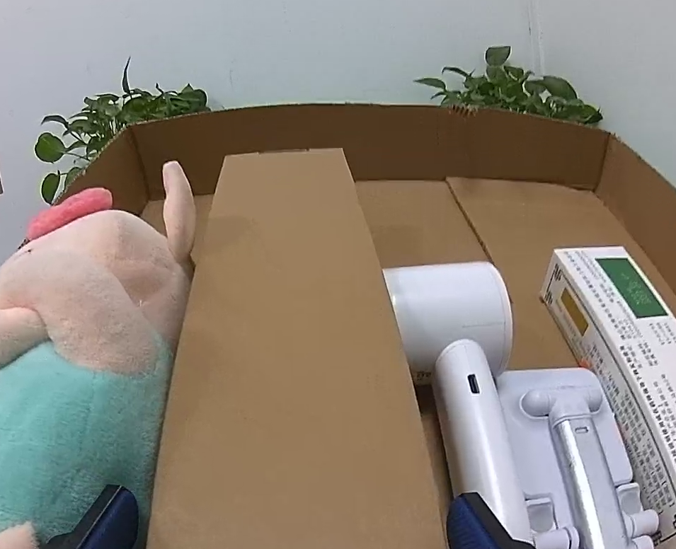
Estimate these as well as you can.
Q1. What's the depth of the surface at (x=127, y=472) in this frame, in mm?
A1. 98

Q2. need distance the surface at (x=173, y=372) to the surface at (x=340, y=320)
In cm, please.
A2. 6.2

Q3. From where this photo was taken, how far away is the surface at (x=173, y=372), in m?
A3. 0.137

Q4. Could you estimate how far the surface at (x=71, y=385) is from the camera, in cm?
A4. 9.8

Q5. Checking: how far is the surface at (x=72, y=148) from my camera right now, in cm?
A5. 89.9

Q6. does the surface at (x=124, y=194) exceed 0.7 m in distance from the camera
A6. no

